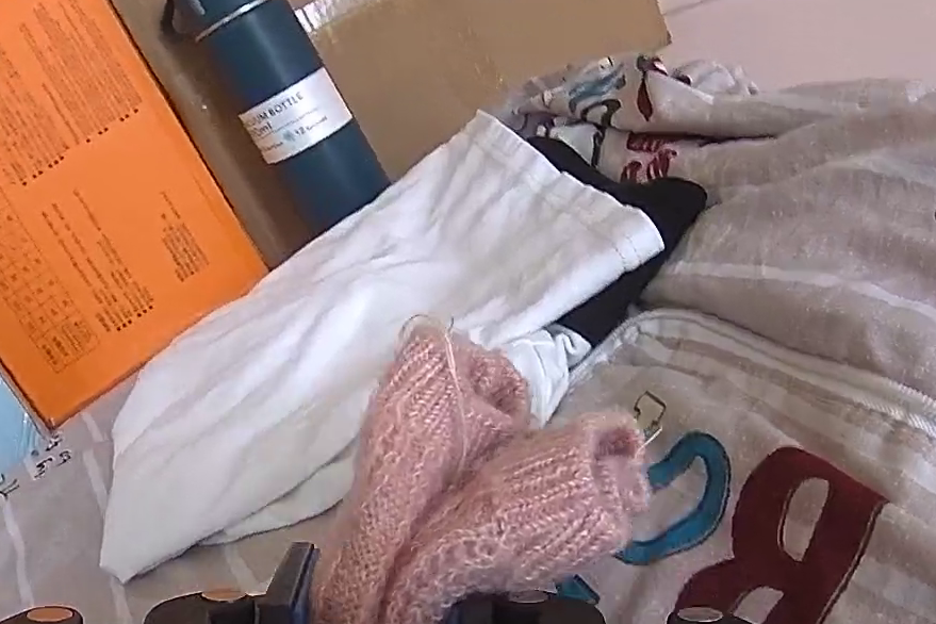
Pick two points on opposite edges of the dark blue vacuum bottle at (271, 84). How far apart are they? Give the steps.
True span ≈ 6.0 cm
Opposite edges: (237, 107), (318, 55)
Span in pixels = √((318 - 237)² + (107 - 55)²) = 96 px
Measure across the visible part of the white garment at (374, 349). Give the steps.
True span ≈ 23.3 cm
Opposite edges: (102, 552), (591, 188)
Span in pixels = √((591 - 102)² + (552 - 188)²) = 610 px
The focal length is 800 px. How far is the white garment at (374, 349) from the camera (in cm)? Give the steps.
Depth = focal length · true span / span in pixels = 800 · 23.3 / 610 = 30.6 cm
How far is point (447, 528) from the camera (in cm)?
11.5
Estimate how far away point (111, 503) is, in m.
0.295
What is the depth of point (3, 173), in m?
0.481
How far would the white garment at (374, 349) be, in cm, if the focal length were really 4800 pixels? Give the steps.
Depth = focal length · true span / span in pixels = 4800 · 23.3 / 610 = 183.3 cm
